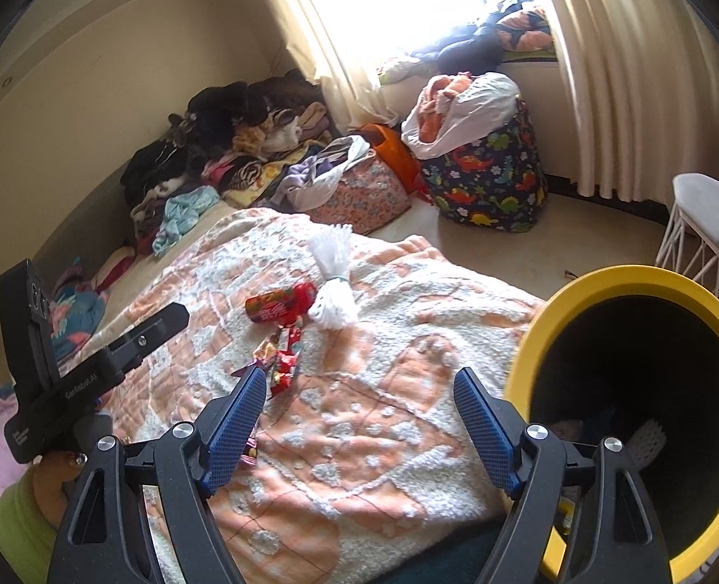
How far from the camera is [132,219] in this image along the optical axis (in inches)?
49.40

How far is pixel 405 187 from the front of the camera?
4.998ft

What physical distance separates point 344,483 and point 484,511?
0.109m

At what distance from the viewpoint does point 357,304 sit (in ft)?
1.050

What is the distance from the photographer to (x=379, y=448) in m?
0.199

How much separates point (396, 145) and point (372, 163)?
22.4 cm

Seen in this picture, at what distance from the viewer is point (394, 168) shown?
145.2 centimetres

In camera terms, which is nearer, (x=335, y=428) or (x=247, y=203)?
(x=335, y=428)

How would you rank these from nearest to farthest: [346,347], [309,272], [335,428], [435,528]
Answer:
[435,528], [335,428], [346,347], [309,272]

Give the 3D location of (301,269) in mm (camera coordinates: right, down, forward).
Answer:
(-80, -31, 396)

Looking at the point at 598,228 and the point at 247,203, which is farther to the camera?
the point at 247,203

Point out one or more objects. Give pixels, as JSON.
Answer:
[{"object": "yellow bin", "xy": [649, 288]}]

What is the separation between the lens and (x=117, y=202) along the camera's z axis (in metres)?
1.444

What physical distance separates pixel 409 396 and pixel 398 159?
1.470 m

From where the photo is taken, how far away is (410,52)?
4.123ft

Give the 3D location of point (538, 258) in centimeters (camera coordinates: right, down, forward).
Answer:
(64.8, -12.5, 91.9)

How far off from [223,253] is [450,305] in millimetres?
526

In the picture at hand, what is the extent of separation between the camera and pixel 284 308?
334 mm
